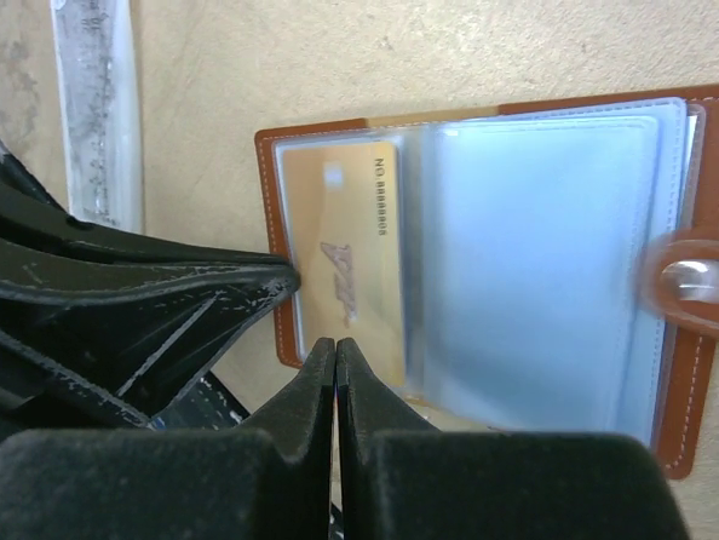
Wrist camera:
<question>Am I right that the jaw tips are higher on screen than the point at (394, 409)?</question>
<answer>yes</answer>
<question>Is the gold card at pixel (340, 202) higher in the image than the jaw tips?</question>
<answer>yes</answer>
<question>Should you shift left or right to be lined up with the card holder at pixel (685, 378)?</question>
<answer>right</answer>
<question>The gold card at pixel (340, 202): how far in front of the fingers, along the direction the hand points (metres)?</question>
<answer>0.051 metres</answer>
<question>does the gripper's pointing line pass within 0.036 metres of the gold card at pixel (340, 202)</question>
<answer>yes</answer>
